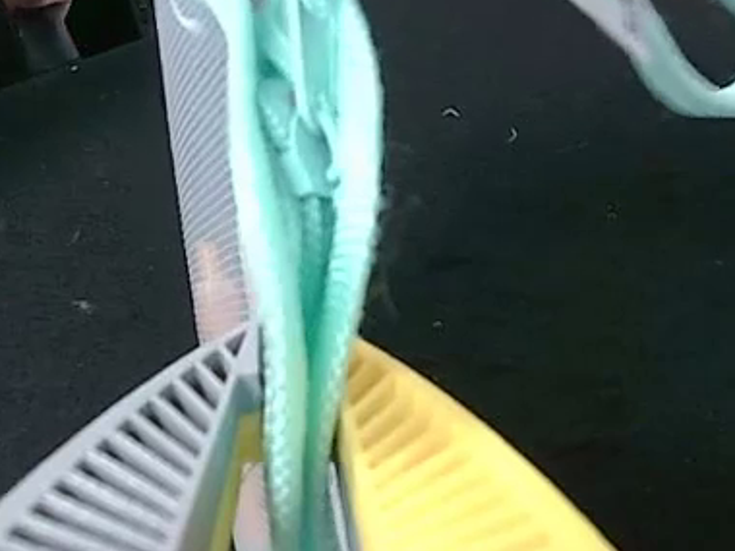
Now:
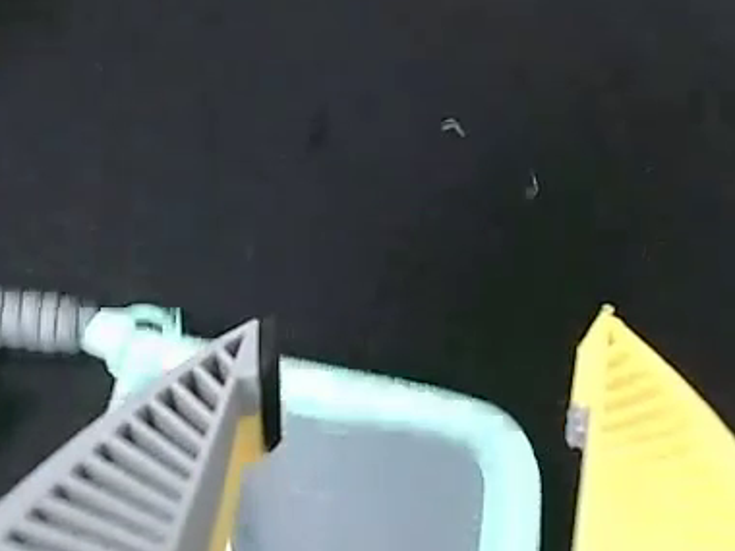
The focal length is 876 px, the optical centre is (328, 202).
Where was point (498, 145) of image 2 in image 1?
[471, 111]
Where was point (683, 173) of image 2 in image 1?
[609, 105]
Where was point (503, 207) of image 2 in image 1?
[481, 143]
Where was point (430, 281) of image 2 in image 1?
[434, 191]
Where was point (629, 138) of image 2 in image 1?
[566, 92]
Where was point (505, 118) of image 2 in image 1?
[475, 95]
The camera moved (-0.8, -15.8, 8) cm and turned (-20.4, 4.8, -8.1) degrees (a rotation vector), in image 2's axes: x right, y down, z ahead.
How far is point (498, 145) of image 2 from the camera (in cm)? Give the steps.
Same point in image 1: (471, 111)
Lens distortion: small
Corrected for the turn = (471, 111) rotated by (20.4, -4.8, 8.1) degrees = (443, -208)
Shift in y = -208 - 145 = -353 px
Pixels from centre = -208 - 202 = -410 px
Depth = (focal length · move down - pixels from centre · move ahead) / shift = (876 · (-15.8) - (-410) · 8) / (-353) = (-13840.8 - (-3280)) / (-353) = -10560.8 / (-353) = 29.9 cm
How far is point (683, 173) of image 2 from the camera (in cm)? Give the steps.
Same point in image 1: (609, 105)
Lens distortion: small
Corrected for the turn = (609, 105) rotated by (20.4, -4.8, 8.1) degrees = (588, -190)
Shift in y = -190 - 173 = -363 px
Pixels from centre = -190 - 202 = -392 px
Depth = (focal length · move down - pixels from centre · move ahead) / shift = (876 · (-15.8) - (-392) · 8) / (-363) = (-13840.8 - (-3136)) / (-363) = -10704.8 / (-363) = 29.5 cm
